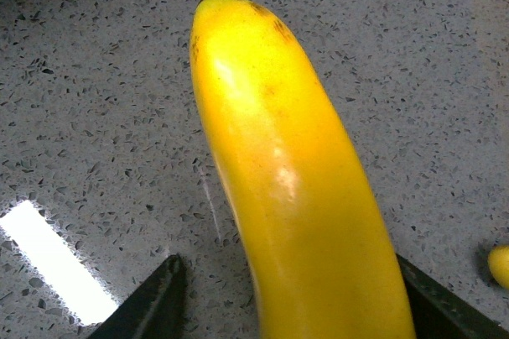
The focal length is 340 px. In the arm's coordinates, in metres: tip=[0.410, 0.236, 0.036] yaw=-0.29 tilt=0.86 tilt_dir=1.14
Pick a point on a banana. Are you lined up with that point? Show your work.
Banana: pixel (283, 149)
Going straight down, the gripper lands at: (267, 261)
Offset right in the image ≈ -0.004 m
Offset up in the image ≈ 0.022 m
Image right, in the arm's axes = (cos(yaw), sin(yaw)) = (cos(-0.29), sin(-0.29)) = (0.958, -0.286)
Image up, in the arm's axes = (-sin(yaw), cos(yaw)) = (0.286, 0.958)
Move = offset right · image right + offset up · image up = -0.004 · (0.958, -0.286) + 0.022 · (0.286, 0.958) = (0.002, 0.022) m
Goal = tip + move = (0.410, 0.236) + (0.002, 0.022) = (0.412, 0.258) m
Length of the move = √(0.002² + 0.022²) = 0.022 m
Lined up (within 0.02 m)? 0.022 ≥ 0.02, so no
